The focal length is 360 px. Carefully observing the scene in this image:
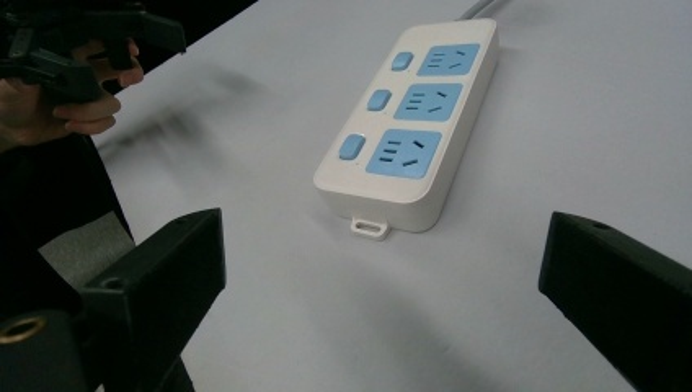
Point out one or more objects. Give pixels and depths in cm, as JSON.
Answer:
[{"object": "strip", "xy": [412, 123], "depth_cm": 20.5}]

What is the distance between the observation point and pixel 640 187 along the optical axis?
6.52 inches

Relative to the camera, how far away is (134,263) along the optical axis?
0.068 metres

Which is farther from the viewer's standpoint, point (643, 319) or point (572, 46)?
point (572, 46)

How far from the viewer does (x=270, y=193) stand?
0.256 metres

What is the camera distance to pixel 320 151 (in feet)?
0.870

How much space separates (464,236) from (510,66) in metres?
0.143

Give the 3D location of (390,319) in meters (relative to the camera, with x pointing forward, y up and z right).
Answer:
(0.169, -0.058, 0.022)

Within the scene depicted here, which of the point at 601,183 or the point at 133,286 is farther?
the point at 601,183

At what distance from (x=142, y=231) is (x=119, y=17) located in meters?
0.181

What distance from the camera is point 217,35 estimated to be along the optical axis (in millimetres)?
509

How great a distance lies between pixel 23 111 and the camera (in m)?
0.301

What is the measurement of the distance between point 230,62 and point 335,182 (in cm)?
30.9

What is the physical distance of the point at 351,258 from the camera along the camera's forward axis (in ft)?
0.650

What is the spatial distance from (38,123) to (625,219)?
0.442 metres

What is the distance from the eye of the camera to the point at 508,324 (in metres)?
0.150

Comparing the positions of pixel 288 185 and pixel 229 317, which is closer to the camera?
pixel 229 317

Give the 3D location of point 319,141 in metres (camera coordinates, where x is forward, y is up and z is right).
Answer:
(0.273, 0.043, -0.020)
